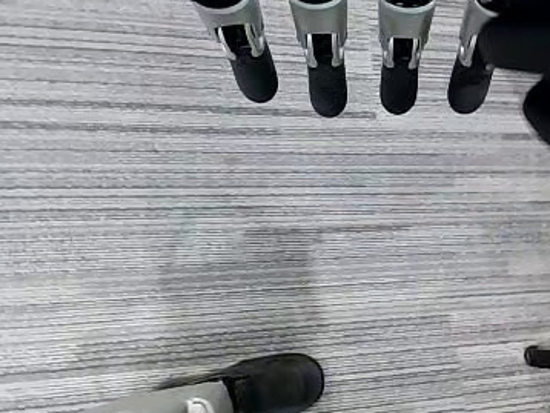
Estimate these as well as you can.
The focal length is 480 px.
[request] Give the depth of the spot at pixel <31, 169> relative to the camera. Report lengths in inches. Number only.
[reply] 22.9
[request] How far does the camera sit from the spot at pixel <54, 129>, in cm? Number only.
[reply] 59.4
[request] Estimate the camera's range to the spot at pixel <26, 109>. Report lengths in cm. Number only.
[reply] 59.8
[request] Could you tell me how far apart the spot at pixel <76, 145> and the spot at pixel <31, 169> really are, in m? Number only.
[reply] 0.052
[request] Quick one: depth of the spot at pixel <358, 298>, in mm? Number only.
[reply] 566
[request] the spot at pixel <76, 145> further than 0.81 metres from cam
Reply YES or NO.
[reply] NO
